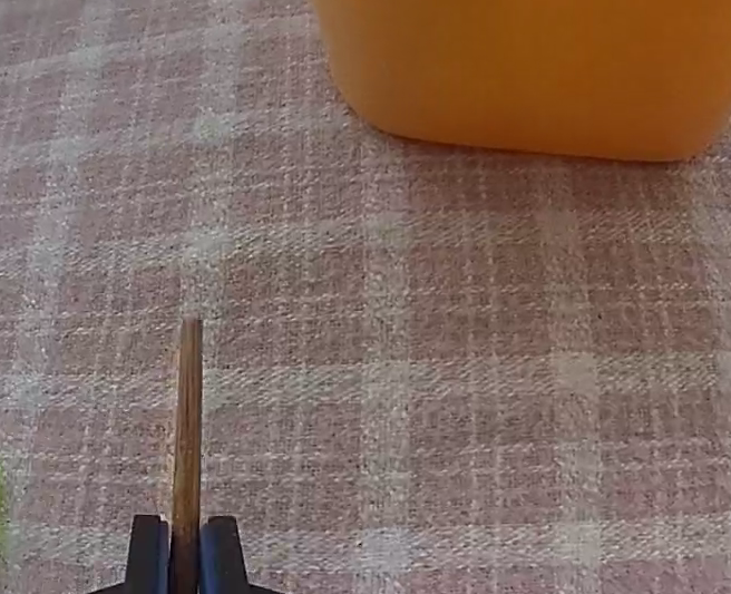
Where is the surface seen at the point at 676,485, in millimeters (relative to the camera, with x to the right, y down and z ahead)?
(79, 43, 153)

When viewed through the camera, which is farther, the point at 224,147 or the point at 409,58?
the point at 224,147

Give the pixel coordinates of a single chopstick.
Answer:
(188, 428)

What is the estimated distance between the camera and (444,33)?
0.469 feet

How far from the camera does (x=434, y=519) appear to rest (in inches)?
6.01

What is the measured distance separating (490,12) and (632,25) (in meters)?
0.03

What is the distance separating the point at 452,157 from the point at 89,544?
141 millimetres

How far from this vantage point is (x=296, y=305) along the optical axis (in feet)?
0.57

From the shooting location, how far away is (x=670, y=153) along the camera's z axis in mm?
178

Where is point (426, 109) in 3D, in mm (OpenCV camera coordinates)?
(17, -48, 173)

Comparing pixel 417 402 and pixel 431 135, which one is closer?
pixel 417 402

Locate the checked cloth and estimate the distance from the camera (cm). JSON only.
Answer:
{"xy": [500, 417], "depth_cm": 16.1}

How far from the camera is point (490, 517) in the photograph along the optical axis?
0.500 ft

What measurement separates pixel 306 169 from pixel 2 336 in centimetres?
9.9

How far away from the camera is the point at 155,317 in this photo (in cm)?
17.5

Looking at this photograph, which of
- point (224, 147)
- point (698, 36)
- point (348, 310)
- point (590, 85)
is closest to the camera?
point (698, 36)

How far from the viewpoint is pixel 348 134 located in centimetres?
19.3

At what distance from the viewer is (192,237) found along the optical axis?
18.2 cm

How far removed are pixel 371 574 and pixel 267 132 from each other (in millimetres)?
124
